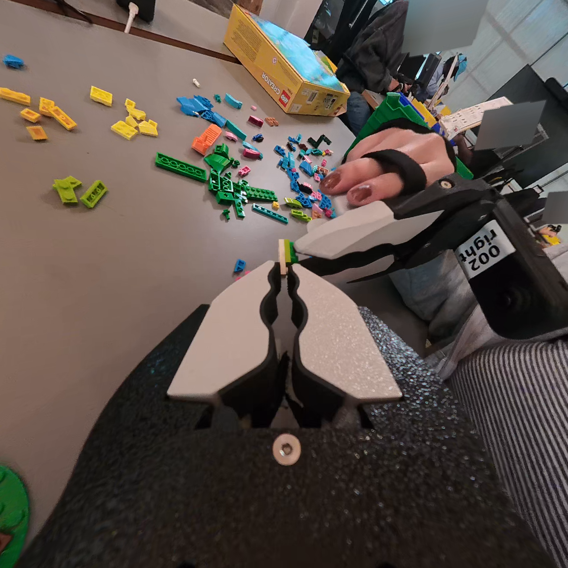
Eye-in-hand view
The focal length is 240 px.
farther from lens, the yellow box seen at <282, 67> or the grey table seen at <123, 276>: the yellow box
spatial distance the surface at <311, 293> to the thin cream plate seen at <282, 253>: 4.5 centimetres
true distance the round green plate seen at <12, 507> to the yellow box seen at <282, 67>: 60.4 centimetres
